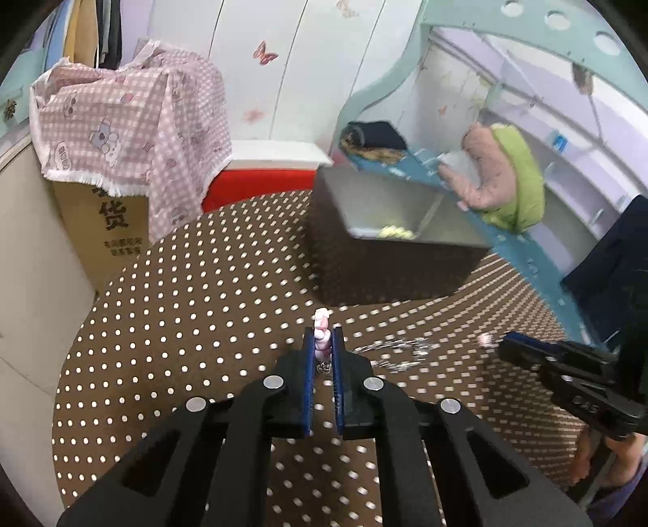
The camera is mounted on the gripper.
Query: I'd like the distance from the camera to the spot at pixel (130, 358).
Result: Roughly 11.7 centimetres from the viewpoint.
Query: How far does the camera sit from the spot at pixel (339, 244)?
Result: It's 15.2 centimetres away.
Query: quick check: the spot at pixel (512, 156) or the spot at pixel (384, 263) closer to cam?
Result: the spot at pixel (384, 263)
